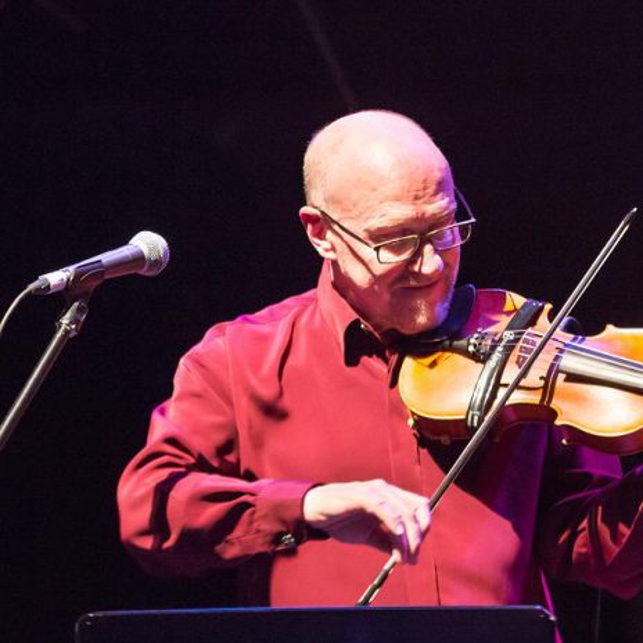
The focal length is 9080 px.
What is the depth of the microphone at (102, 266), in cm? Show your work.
Edge pixels: (30, 284), (170, 259)
Real size across the view: about 16.7 cm
Size in pixels = sqrt((170 - 30)^2 + (284 - 259)^2) = 142 px
Depth = focal length * real size / size in pixels = 9080 * 16.7 / 142 = 1067.9 cm
